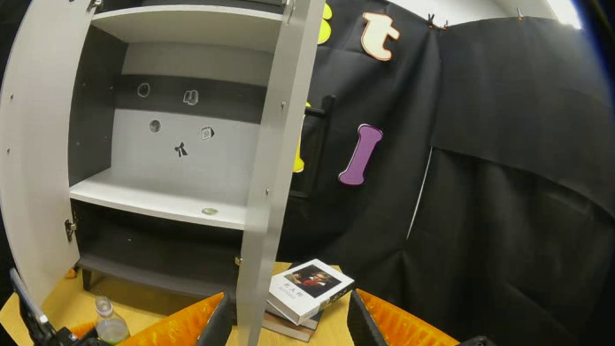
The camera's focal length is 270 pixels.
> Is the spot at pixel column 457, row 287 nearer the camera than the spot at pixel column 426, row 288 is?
Yes.
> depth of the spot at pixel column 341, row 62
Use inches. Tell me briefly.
The depth is 38.4 inches.
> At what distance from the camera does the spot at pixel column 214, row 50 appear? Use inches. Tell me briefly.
Maybe 23.5 inches.
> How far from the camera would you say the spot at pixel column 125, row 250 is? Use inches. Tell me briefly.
Around 21.0 inches.
